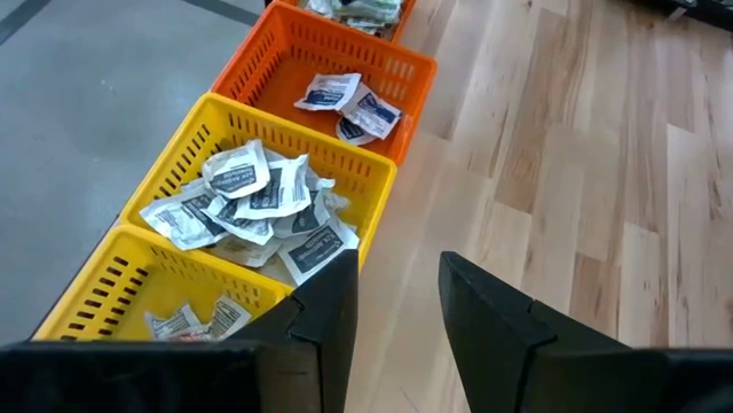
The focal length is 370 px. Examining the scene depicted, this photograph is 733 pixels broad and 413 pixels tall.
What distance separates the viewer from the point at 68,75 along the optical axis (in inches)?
46.04

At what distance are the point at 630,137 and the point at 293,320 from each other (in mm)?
449

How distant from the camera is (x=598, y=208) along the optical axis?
0.350m

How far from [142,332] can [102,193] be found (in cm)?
99.4

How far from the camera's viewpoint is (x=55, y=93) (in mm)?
1136

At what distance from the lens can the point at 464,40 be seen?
416 millimetres

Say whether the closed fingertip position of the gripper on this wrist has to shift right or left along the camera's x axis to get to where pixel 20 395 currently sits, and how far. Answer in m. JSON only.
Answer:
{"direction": "left", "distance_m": 0.043}

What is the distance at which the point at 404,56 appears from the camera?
1.038 feet

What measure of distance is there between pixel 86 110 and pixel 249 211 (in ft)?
4.000

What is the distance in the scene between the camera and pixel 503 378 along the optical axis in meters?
0.068

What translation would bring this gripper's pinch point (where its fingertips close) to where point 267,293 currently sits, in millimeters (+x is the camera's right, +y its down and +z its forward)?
(-72, 31, 117)

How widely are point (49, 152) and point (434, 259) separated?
4.099 feet

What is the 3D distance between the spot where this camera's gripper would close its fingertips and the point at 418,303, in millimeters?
191

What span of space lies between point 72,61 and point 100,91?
0.159 metres

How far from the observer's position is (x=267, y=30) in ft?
1.032

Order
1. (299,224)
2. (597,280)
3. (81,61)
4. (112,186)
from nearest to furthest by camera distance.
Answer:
(299,224) → (597,280) → (112,186) → (81,61)

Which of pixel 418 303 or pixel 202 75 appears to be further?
pixel 202 75

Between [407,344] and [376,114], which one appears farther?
[376,114]

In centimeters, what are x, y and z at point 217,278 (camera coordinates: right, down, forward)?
(-9.9, 4.4, 24.2)

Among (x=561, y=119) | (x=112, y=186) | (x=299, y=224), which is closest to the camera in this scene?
(x=299, y=224)

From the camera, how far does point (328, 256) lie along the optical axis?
10.09 inches

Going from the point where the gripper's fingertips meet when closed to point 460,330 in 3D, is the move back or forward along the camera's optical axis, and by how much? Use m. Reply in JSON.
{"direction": "back", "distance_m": 0.021}

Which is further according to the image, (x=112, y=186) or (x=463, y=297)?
(x=112, y=186)

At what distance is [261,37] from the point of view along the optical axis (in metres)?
0.309

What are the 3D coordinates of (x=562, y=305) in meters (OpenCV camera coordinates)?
(0.161, 0.079, 0.306)

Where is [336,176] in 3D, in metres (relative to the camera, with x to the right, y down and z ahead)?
(-0.026, -0.027, 0.295)

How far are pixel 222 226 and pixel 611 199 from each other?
0.350 meters
